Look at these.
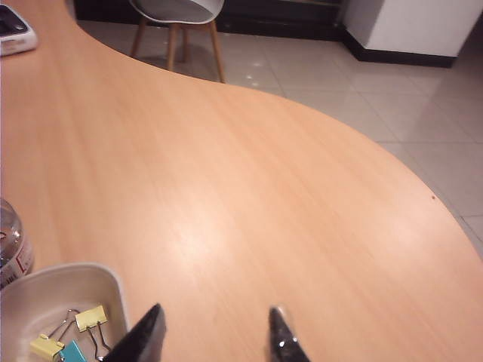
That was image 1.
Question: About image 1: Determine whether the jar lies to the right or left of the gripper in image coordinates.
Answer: Left

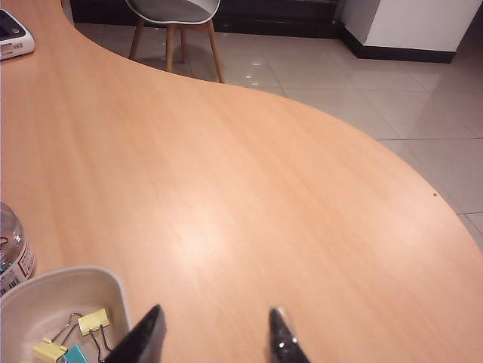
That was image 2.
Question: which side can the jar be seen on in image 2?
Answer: Left

